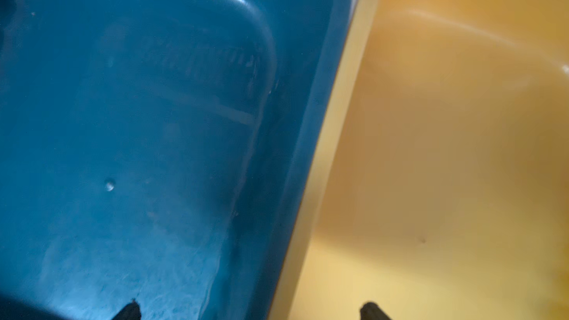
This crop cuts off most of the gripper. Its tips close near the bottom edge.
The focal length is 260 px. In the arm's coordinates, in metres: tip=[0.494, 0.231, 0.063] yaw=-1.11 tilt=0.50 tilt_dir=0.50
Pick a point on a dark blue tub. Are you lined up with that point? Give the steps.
Dark blue tub: at (122, 139)
Going straight down, the gripper lands at: (249, 315)
Offset right in the picture ~ -0.065 m
Offset up in the picture ~ 0.065 m
Picture right, in the arm's axes = (cos(yaw), sin(yaw)) = (cos(-1.11), sin(-1.11)) = (0.445, -0.896)
Picture up, in the arm's axes = (-sin(yaw), cos(yaw)) = (0.896, 0.445)
Move = offset right * picture right + offset up * picture up = -0.065 * (0.445, -0.896) + 0.065 * (0.896, 0.445) = (0.029, 0.087) m
New position = tip + move = (0.494, 0.231) + (0.029, 0.087) = (0.523, 0.318) m
Distance to move = sqrt(0.029**2 + 0.087**2) = 0.092 m
Lined up (within 0.02 m)? 0.092 >= 0.02, so no
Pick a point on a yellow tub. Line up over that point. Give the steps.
Yellow tub: at (465, 179)
Going straight down, the gripper lands at: (249, 315)
Offset right in the picture ~ 0.115 m
Offset up in the picture ~ 0.045 m
Picture right, in the arm's axes = (cos(yaw), sin(yaw)) = (cos(-1.11), sin(-1.11)) = (0.445, -0.896)
Picture up, in the arm's axes = (-sin(yaw), cos(yaw)) = (0.896, 0.445)
Move = offset right * picture right + offset up * picture up = 0.115 * (0.445, -0.896) + 0.045 * (0.896, 0.445) = (0.091, -0.083) m
New position = tip + move = (0.494, 0.231) + (0.091, -0.083) = (0.585, 0.148) m
Distance to move = sqrt(0.091**2 + (-0.083)**2) = 0.123 m
Lined up already (within 0.02 m)? 0.123 >= 0.02, so no
